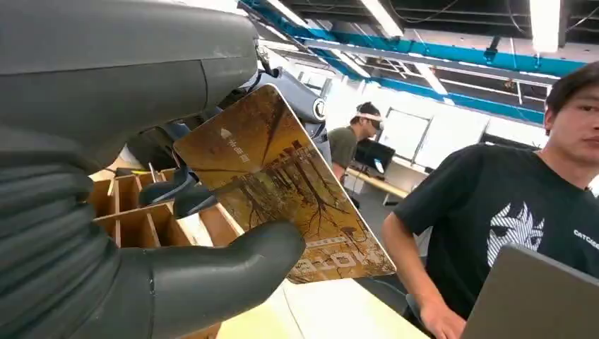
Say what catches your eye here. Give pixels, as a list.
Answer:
- golden-brown card [282, 185]

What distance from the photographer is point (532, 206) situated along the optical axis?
676 mm

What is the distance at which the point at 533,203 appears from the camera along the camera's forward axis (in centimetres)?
67.8

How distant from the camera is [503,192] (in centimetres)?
69.8

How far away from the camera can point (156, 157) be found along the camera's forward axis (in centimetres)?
71.5

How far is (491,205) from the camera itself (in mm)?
697

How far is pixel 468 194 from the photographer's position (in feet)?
2.381
